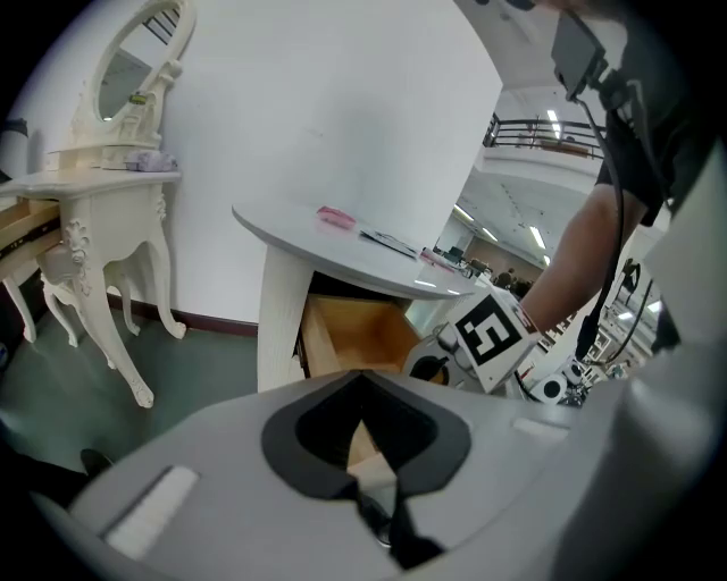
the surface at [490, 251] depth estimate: 5212mm
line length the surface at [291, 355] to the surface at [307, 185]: 587mm
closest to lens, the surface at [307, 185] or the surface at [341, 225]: the surface at [341, 225]
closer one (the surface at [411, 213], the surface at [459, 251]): the surface at [411, 213]
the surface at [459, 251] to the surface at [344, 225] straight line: 6120mm
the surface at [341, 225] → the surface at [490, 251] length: 6819mm
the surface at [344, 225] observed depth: 360mm
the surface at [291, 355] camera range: 333mm
